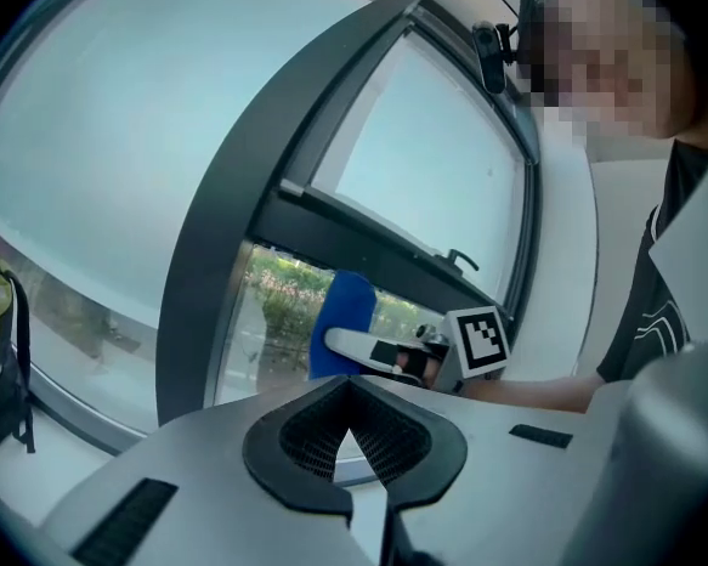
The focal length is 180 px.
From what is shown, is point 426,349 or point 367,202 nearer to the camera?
point 426,349

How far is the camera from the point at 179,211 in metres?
0.198

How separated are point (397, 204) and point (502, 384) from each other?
0.377 meters

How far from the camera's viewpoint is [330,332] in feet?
0.626

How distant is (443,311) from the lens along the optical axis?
43.0 centimetres

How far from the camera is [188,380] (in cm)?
17.9

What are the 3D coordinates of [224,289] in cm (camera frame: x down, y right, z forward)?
(0.8, -15.7, 19.3)

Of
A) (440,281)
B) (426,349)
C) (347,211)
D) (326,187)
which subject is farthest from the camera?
(440,281)

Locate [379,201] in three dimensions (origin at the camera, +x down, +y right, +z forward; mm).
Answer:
(-176, 55, 375)

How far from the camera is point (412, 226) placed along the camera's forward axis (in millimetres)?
416

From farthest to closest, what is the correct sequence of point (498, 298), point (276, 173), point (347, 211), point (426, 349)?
1. point (498, 298)
2. point (347, 211)
3. point (276, 173)
4. point (426, 349)

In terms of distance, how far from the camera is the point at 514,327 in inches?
23.35

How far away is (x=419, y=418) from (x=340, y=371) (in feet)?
0.433

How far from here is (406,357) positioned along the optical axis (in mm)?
170

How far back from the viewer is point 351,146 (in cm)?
33.2

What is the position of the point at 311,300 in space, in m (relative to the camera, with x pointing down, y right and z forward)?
(0.038, -0.092, 0.390)

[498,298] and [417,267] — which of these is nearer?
[417,267]

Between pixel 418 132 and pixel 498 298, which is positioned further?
pixel 498 298

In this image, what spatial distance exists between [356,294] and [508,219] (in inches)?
30.94

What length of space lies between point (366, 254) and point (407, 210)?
179 mm

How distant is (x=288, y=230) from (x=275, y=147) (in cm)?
11.5

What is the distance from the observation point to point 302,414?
2.61 inches

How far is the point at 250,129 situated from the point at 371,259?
0.875 ft
